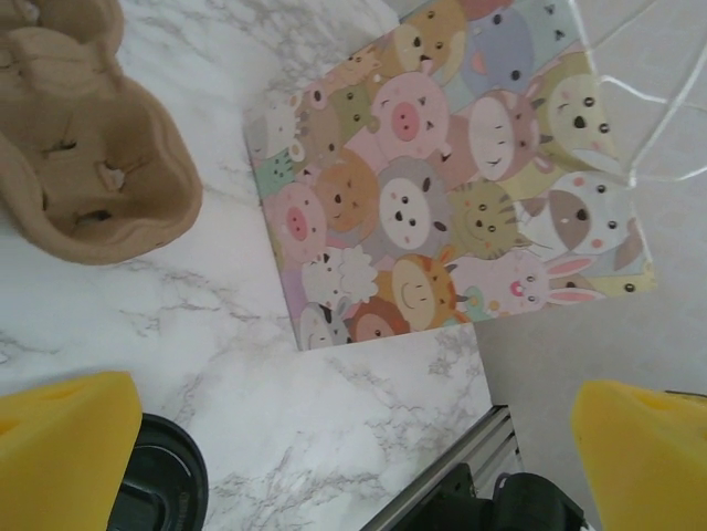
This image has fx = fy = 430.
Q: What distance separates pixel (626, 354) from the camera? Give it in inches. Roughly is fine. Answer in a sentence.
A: Seen from the camera, pixel (626, 354) lies at a depth of 25 inches.
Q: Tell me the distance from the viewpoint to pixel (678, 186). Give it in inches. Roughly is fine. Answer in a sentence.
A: The range from the camera to pixel (678, 186) is 24 inches.
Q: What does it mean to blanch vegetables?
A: Boil briefly, then cool in ice water.
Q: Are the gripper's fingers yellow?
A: Yes, the gripper's fingers are yellow.
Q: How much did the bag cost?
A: The photo can't tell me that.
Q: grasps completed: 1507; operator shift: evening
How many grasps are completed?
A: 1507 grasps have been completed.
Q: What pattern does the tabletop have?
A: It has a white marble pattern with grey veins.
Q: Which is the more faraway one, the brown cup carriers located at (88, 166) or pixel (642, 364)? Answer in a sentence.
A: For the brown cup carriers located at (88, 166) versus pixel (642, 364), the deeper object is pixel (642, 364).
